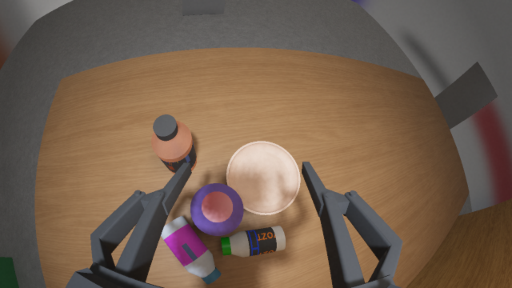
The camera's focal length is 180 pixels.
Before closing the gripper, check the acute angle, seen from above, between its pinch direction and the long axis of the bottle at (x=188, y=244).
approx. 51 deg
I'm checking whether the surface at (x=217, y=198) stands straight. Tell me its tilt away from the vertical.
approx. 90 deg
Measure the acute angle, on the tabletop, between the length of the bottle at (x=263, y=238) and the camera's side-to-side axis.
approx. 8 deg
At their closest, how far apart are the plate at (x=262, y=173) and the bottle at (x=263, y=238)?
approx. 2.1 cm
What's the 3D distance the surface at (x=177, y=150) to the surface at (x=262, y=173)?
approx. 16.6 cm
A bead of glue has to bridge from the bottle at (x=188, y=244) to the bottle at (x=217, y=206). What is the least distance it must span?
approx. 1.6 cm
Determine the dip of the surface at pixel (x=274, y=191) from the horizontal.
approx. 0 deg
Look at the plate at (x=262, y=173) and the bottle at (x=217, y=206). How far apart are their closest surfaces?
approx. 0.4 cm
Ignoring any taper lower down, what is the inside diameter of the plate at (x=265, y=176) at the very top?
approx. 12.9 cm
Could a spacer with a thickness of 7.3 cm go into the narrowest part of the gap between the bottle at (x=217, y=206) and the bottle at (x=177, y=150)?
no
